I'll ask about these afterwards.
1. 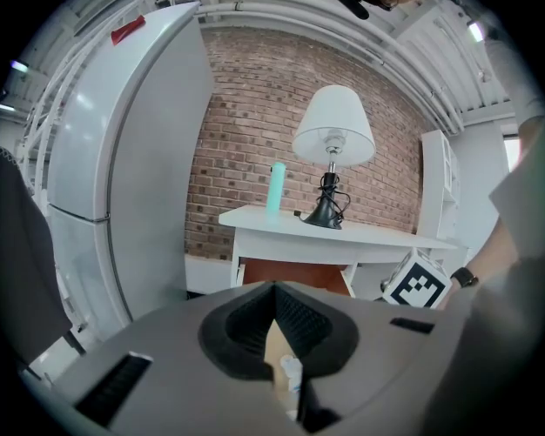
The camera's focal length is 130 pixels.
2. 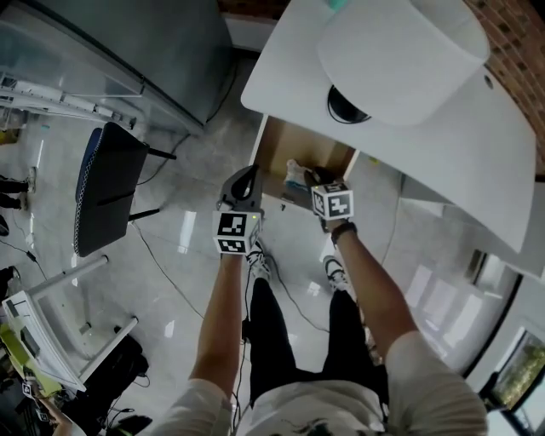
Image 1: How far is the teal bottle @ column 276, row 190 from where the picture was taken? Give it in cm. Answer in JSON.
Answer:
{"estimate_cm": 58.7}
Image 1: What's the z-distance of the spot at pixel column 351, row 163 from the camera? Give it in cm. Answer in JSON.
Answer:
{"estimate_cm": 31.7}
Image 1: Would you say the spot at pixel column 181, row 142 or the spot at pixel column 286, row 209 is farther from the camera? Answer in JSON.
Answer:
{"estimate": "spot at pixel column 286, row 209"}
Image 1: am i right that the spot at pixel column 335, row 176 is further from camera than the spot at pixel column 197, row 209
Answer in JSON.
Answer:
{"estimate": false}
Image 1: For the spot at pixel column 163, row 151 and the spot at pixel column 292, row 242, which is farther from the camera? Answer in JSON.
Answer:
{"estimate": "spot at pixel column 163, row 151"}
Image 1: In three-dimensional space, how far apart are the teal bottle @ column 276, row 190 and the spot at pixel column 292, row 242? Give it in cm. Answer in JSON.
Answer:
{"estimate_cm": 35.7}
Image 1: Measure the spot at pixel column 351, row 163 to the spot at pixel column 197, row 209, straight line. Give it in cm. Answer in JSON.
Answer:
{"estimate_cm": 81.0}
